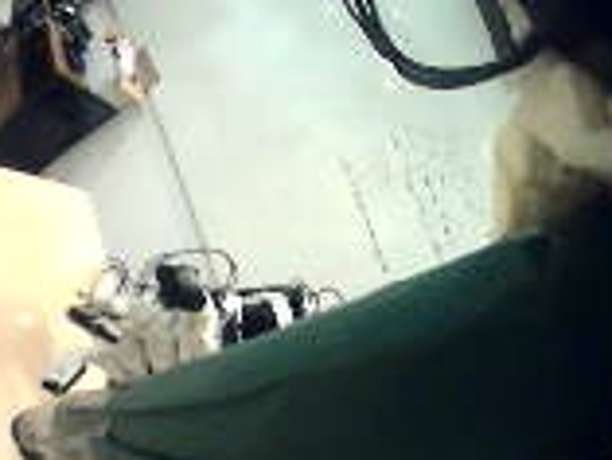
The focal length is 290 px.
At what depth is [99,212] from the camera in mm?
1172

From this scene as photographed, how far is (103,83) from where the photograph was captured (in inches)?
41.53

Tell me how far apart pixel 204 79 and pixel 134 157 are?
0.479 meters

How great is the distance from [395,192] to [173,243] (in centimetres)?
88.1

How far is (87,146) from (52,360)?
1.271 m

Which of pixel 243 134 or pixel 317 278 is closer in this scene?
pixel 317 278

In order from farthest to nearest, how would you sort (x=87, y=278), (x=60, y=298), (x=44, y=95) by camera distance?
(x=44, y=95) > (x=87, y=278) > (x=60, y=298)

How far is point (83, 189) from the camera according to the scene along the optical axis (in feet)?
3.921

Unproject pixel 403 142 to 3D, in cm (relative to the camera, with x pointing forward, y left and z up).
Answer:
(116.6, -37.3, 33.2)

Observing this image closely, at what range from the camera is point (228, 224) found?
1.149 m

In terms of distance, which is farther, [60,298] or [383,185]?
[383,185]

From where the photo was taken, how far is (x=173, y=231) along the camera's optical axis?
1.151 metres

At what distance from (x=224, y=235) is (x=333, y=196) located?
17.10 inches

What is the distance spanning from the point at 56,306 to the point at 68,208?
294 mm

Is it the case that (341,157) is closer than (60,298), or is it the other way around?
(60,298)

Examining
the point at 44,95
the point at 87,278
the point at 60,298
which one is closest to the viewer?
the point at 60,298

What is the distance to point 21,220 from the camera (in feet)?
1.402

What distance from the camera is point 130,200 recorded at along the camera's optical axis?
1179 millimetres

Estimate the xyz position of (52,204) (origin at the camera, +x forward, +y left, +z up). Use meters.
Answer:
(0.546, 0.584, 0.110)

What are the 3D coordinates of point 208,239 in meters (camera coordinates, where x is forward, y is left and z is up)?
(1.139, 0.376, -0.028)

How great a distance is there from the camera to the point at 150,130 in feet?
4.066

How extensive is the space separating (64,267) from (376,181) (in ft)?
3.446

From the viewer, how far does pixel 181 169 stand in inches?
47.21
